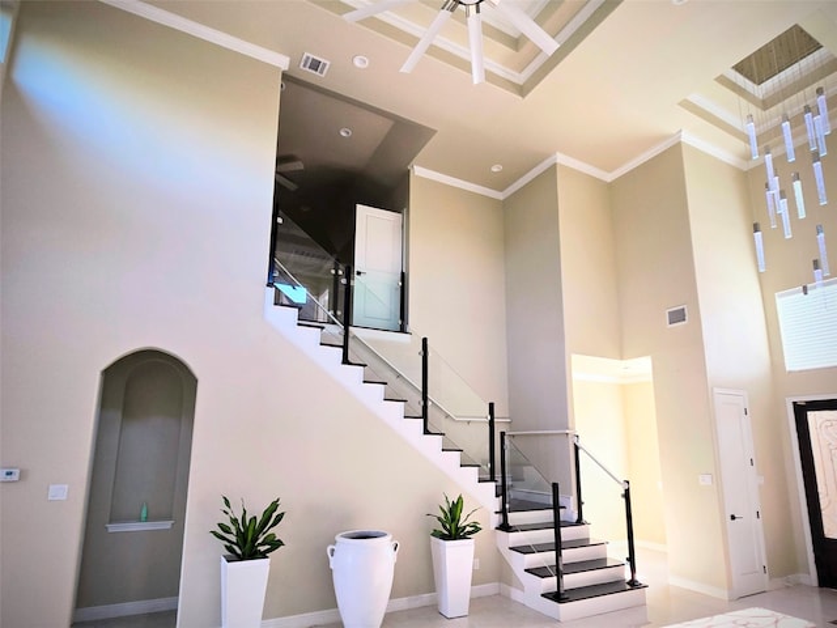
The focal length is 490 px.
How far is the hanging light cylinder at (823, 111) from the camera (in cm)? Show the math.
Opposite edges: (819, 87), (827, 135)
Actual size ≈ 40.5 cm
Size in the image = √((827 - 819)² + (135 - 87)²) = 49 px
Distance = focal length · actual size / size in the image = 490 · 40.5 / 49 = 405.0 cm
